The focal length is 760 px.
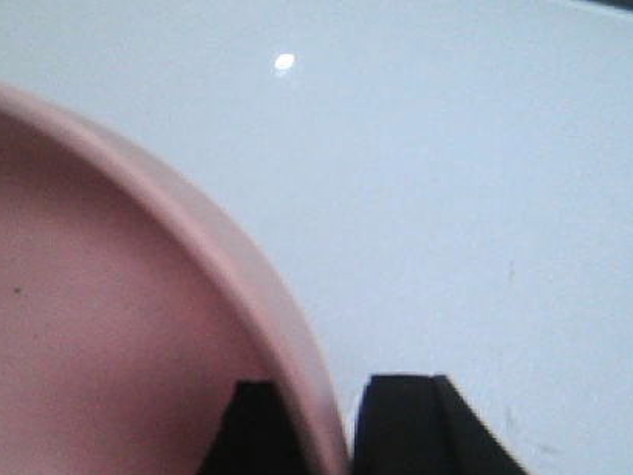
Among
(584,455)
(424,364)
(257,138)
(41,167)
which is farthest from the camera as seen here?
(257,138)

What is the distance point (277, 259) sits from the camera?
1.405 feet

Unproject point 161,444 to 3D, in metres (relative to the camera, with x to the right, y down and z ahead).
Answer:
(-0.030, 0.041, 0.151)

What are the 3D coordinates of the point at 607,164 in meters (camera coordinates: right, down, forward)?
(0.181, -0.045, 0.475)

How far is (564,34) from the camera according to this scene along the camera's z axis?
0.581m

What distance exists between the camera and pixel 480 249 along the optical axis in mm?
428

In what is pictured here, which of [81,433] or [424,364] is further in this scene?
[424,364]

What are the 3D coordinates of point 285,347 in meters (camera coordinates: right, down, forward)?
(-0.004, 0.016, 0.110)

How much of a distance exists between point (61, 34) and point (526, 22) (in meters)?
0.365

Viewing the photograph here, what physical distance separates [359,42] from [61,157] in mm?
480

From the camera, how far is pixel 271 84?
1.799ft

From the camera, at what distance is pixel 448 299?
1.322 feet

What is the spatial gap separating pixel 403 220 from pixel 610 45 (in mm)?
247

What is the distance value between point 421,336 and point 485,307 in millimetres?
40

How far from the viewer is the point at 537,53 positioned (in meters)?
0.565

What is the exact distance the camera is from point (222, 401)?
0.478ft

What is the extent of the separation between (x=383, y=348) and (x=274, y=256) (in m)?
0.088

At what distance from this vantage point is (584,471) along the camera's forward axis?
0.334 metres

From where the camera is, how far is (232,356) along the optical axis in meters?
0.143

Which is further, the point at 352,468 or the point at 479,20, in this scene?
the point at 479,20

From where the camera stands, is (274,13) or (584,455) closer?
(584,455)

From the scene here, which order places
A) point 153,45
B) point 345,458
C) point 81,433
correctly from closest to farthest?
point 345,458
point 81,433
point 153,45

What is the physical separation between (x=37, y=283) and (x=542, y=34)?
51.7 centimetres
